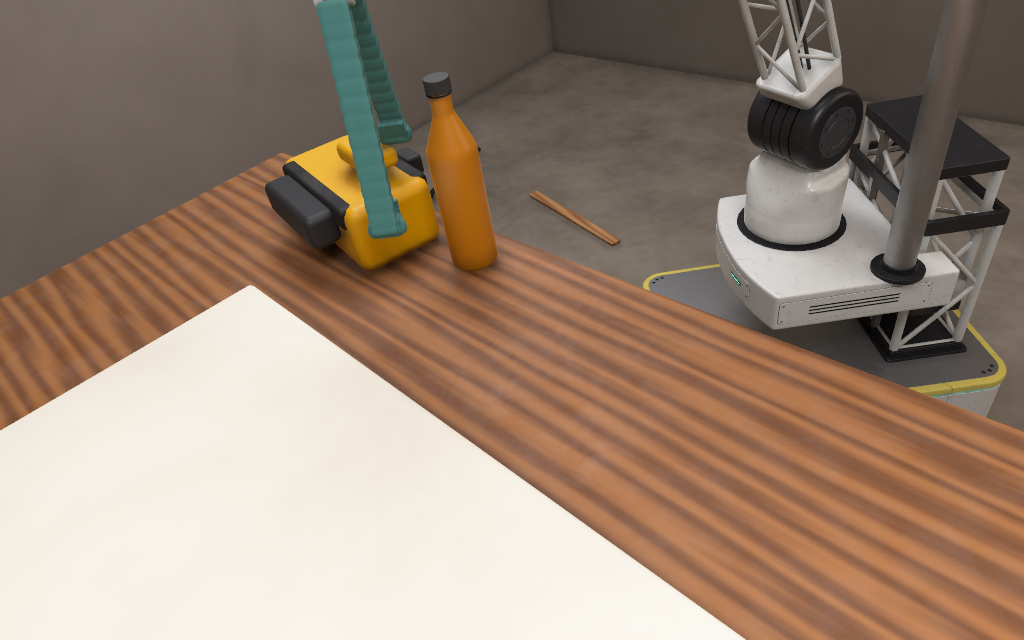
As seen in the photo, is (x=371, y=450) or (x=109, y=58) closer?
(x=371, y=450)

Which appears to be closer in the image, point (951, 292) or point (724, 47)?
point (951, 292)

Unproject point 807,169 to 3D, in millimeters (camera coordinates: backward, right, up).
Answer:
(-1275, 543, 276)

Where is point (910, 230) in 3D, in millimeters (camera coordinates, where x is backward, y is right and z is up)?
(-1176, 675, 152)

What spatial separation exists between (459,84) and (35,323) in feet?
8.946

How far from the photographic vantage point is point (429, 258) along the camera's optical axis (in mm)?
1067

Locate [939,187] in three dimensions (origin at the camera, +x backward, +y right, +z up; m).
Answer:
(-1.221, 0.752, 0.233)

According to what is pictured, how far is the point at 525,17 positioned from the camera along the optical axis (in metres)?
3.674

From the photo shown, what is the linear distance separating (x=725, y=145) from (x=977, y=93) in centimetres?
93.8

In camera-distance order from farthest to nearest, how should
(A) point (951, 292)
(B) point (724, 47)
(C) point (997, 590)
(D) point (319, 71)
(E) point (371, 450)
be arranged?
(B) point (724, 47) → (D) point (319, 71) → (A) point (951, 292) → (E) point (371, 450) → (C) point (997, 590)

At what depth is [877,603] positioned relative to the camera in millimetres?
577

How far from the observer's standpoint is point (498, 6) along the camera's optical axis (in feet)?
11.505

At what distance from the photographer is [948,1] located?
96.2cm

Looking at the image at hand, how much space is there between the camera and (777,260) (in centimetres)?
132.8

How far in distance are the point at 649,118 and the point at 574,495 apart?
270.2cm

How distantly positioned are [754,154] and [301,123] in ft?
6.096

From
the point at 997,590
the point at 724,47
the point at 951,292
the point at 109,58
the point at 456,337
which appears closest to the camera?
the point at 997,590

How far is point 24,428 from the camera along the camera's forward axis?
0.864 meters

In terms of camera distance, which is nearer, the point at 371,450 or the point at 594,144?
the point at 371,450

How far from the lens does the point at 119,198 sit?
8.156 feet

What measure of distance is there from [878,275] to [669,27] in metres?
2.507

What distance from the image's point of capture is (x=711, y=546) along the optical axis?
0.637m

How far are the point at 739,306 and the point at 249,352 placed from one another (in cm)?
115.9
